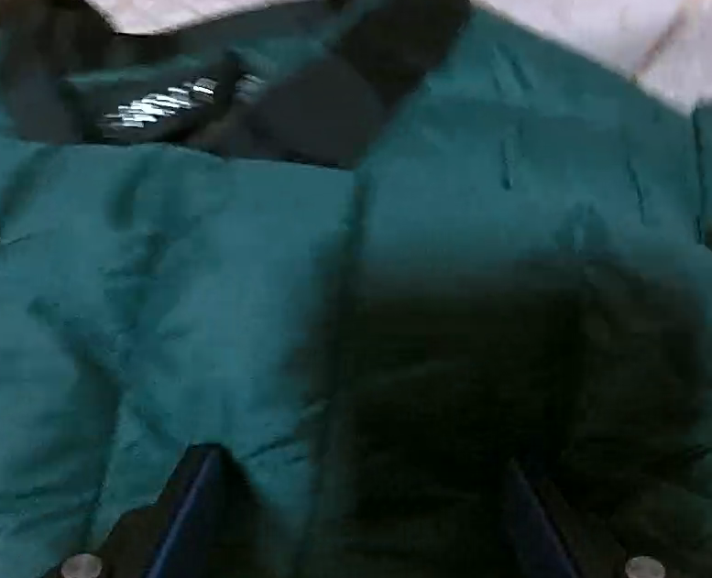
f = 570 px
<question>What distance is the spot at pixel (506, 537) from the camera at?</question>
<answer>It's about 0.099 m away.</answer>
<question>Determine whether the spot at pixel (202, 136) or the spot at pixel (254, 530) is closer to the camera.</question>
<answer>The spot at pixel (254, 530) is nearer the lens.</answer>
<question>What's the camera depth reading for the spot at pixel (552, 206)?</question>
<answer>Somewhere near 0.122 m.</answer>
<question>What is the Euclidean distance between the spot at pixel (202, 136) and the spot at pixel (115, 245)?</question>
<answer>Roughly 0.045 m.</answer>
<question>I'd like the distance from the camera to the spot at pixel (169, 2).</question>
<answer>About 0.189 m.</answer>
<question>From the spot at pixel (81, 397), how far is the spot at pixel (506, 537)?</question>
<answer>Approximately 0.093 m.</answer>
